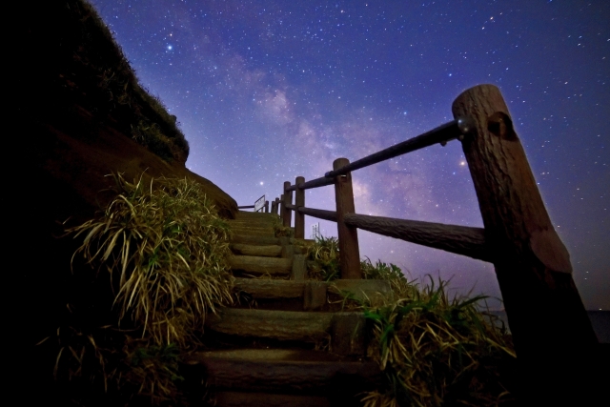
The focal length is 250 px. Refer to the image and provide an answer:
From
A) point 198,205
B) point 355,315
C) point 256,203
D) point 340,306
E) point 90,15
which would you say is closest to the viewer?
point 355,315

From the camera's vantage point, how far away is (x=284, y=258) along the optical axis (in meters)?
2.87

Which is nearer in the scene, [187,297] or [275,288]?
[187,297]

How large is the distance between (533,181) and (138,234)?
7.03 ft

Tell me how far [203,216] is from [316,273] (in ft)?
4.58

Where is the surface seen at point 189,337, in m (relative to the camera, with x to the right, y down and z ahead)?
(-0.74, 0.86, 1.60)

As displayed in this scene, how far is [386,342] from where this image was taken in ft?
4.54

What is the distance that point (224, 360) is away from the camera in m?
1.32

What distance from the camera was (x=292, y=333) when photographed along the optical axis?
1.70 meters

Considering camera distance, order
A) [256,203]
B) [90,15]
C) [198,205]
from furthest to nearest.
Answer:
1. [256,203]
2. [90,15]
3. [198,205]

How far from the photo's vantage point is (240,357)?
1.49 m

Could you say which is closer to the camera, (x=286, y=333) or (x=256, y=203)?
(x=286, y=333)

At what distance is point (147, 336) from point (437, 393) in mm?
1551

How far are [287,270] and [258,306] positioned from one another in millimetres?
669

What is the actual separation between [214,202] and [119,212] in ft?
8.68

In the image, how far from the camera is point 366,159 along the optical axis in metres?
2.20

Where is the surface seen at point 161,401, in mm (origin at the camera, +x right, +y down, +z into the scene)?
(-665, 920, 1157)

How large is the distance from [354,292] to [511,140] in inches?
60.0

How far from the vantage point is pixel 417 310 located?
1.46 meters

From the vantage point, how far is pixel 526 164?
1.00 m

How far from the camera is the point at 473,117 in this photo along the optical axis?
43.0 inches

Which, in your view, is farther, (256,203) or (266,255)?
(256,203)

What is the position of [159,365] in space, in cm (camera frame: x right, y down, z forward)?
(-73, 82, 126)
